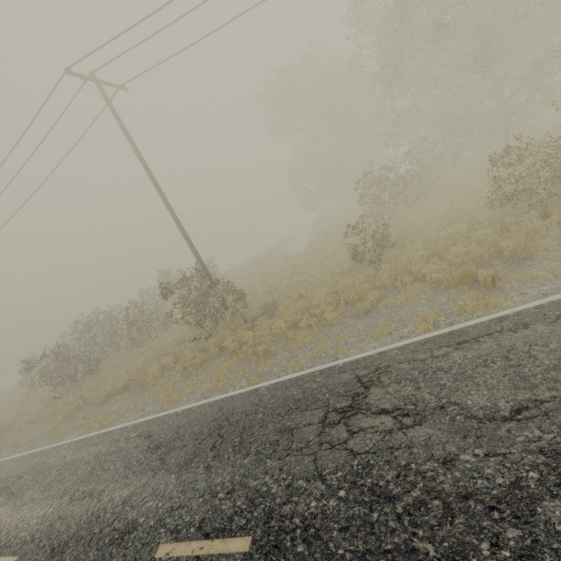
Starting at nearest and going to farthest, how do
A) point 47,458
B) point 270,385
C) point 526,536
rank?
point 526,536
point 270,385
point 47,458

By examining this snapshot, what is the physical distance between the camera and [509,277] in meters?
6.79

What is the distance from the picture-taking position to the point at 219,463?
5535mm

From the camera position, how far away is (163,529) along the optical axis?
15.6ft

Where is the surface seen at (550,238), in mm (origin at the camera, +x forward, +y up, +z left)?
(7500, 1113, -7230)

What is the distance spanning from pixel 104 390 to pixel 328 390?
12267 millimetres

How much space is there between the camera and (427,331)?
631 centimetres

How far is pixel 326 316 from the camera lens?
916 cm

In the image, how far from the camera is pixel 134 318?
1781cm

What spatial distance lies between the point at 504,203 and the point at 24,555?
16454 mm

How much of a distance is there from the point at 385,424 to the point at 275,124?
3131cm

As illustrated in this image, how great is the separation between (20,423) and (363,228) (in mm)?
20319

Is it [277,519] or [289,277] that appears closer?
[277,519]

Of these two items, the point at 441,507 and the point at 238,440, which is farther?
the point at 238,440

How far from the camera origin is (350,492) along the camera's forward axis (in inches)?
152

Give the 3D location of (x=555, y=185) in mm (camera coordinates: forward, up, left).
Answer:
(9555, 3240, -9361)

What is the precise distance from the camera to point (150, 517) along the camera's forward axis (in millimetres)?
5129

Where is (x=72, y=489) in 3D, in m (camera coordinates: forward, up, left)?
(7.16, -5.34, 5.32)

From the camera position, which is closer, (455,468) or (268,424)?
(455,468)

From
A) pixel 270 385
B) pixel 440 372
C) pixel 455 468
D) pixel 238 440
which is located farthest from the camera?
pixel 270 385

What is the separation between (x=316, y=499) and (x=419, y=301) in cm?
565

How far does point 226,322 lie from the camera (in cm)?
1356
